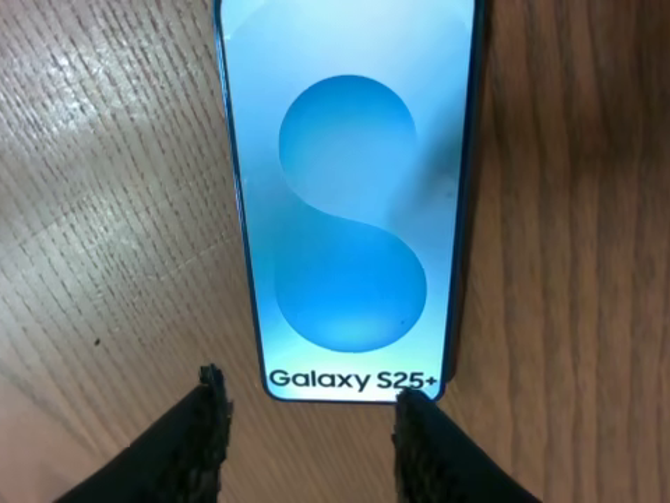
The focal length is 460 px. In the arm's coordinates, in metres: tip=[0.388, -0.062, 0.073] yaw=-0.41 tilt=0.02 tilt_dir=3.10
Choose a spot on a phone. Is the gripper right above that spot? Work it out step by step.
Phone: pixel (349, 210)
Spot straight below the gripper: (313, 253)
Offset right in the image ≈ 0.013 m
Offset up in the image ≈ 0.016 m
Image right, in the arm's axes = (cos(yaw), sin(yaw)) = (cos(-0.41), sin(-0.41)) = (0.917, -0.399)
Image up, in the arm's axes = (-sin(yaw), cos(yaw)) = (0.399, 0.917)
Move = offset right · image right + offset up · image up = 0.013 · (0.917, -0.399) + 0.016 · (0.399, 0.917) = (0.018, 0.009) m
Goal = tip + move = (0.388, -0.062) + (0.018, 0.009) = (0.406, -0.053) m
Distance to move = √(0.018² + 0.009²) = 0.02012 m
Lined up (within 0.02 m)? 0.02012 ≥ 0.02, so no
